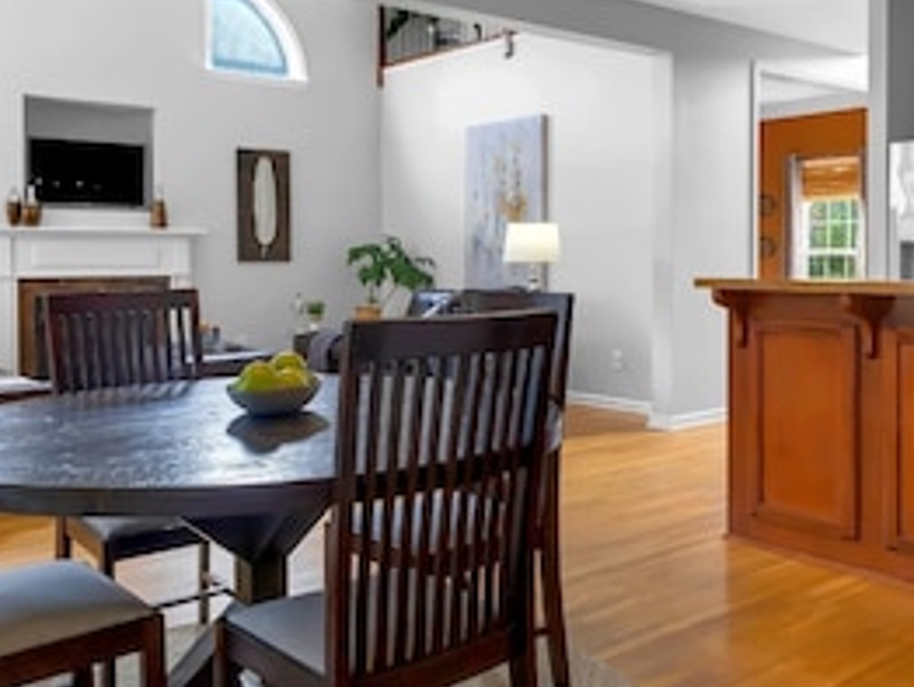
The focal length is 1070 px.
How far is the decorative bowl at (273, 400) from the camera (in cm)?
218.0
